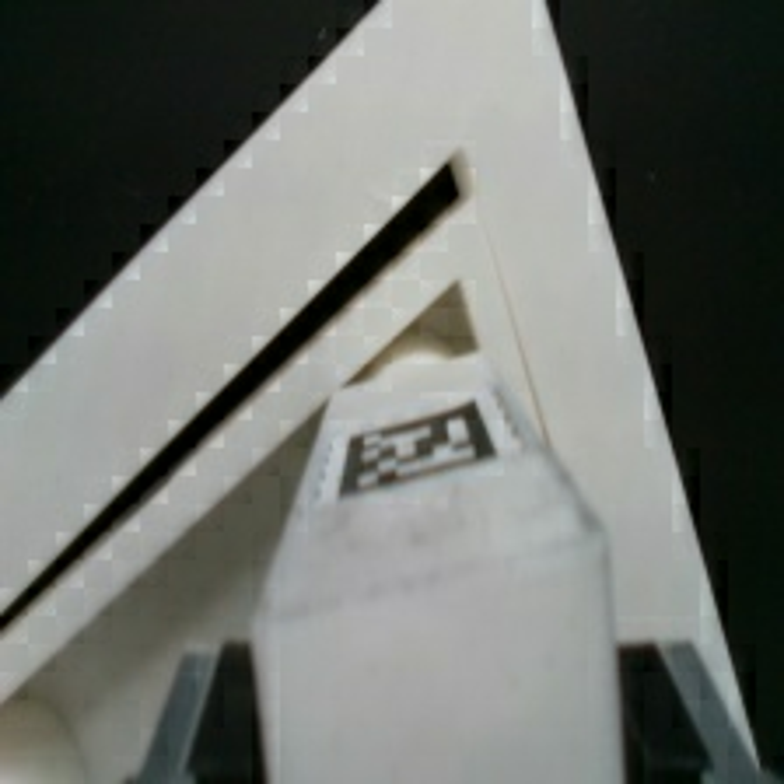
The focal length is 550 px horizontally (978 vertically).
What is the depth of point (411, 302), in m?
0.107
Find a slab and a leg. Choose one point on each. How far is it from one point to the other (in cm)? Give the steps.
Slab: at (183, 348), depth ≈ 10.9 cm
Leg: at (428, 579), depth ≈ 4.9 cm
Difference across the image ≈ 4.7 cm
Depth difference = 10.9 - 4.9 = 6.0 cm
Total distance = √(difference across the image² + depth difference²) = √(4.7² + 6.0²) = 7.6 cm
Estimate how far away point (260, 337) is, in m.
0.110
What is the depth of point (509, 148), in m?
0.105
